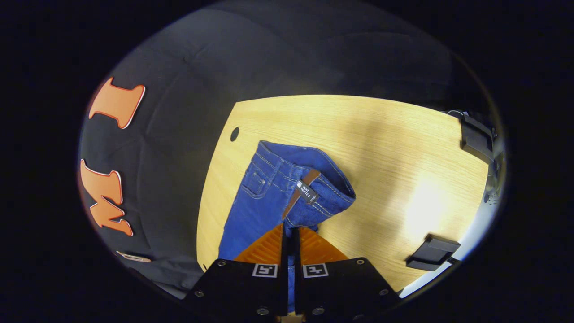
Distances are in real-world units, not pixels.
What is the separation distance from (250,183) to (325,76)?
2.043 ft

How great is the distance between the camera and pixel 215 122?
0.504 meters

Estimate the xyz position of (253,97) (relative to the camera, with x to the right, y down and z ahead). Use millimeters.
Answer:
(-151, -334, 556)

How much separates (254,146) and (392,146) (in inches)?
11.99

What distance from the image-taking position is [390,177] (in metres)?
0.156

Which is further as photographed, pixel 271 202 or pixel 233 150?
pixel 233 150

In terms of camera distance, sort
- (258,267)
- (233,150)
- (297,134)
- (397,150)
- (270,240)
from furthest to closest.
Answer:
(233,150) → (297,134) → (397,150) → (270,240) → (258,267)

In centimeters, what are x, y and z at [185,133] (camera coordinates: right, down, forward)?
(-37.4, -13.0, 41.9)

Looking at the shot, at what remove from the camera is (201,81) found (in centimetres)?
36.8

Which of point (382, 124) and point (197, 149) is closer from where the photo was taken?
point (382, 124)

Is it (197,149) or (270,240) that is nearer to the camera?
(270,240)

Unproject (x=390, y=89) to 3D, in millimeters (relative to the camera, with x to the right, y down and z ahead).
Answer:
(504, -420, 478)

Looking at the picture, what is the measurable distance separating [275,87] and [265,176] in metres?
0.487

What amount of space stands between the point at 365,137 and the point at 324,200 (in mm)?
124

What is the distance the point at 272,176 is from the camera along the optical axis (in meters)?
0.279

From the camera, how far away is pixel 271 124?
34.1 cm

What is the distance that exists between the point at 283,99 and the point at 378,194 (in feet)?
1.075

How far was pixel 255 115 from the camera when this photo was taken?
1.324 ft

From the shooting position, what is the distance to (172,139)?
0.381 metres

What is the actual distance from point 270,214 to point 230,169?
228 mm

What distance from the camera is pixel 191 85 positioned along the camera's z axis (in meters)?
0.346

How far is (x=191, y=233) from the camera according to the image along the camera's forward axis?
548 mm

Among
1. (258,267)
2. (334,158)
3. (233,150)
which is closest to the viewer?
(258,267)
